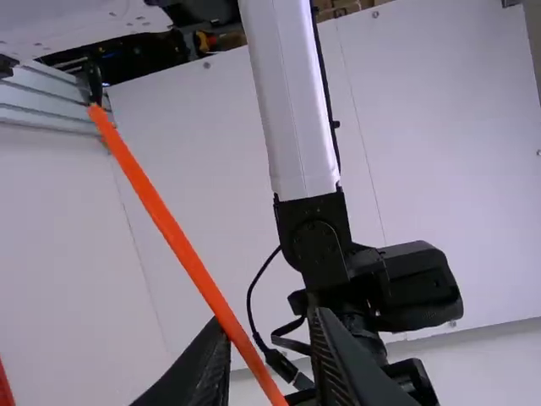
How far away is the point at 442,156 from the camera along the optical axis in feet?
2.431

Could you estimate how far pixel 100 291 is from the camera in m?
0.676

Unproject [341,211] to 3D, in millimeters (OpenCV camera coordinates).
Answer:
(54, 4, 256)

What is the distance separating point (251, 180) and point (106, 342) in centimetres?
45.8

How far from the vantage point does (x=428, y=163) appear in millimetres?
747

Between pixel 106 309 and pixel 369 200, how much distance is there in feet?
2.037

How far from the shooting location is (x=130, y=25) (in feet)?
0.984

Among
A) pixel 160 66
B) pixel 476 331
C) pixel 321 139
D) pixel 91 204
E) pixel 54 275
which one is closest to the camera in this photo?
pixel 321 139

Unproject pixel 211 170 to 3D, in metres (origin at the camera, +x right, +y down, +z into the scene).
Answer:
(-0.144, -0.088, 0.797)

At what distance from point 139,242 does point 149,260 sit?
5.1 centimetres

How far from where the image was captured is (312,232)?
256mm

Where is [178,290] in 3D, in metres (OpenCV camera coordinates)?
(-0.238, 0.214, 0.848)

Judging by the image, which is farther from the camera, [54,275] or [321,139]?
[54,275]

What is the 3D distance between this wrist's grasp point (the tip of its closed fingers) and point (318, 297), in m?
0.194

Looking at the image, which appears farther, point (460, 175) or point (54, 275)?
point (460, 175)

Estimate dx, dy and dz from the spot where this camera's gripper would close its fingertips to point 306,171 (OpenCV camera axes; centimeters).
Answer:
(2.6, -6.2, 16.3)

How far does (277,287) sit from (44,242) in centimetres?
50.1

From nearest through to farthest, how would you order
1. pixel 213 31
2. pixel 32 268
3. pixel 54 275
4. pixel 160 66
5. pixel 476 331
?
1. pixel 213 31
2. pixel 32 268
3. pixel 54 275
4. pixel 476 331
5. pixel 160 66

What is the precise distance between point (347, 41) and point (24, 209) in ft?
2.337

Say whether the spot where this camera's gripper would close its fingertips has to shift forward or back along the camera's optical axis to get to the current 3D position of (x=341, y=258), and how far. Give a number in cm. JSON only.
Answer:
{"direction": "forward", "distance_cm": 16.1}

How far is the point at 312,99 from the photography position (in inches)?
9.98

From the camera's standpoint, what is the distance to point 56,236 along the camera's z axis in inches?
23.44

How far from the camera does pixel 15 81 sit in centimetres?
54.1

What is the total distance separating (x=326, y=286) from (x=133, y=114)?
0.717 meters

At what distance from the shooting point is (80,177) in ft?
2.282

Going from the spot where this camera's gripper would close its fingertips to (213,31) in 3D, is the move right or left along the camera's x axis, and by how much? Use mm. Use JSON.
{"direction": "left", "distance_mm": 58}

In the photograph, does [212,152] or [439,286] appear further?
[212,152]
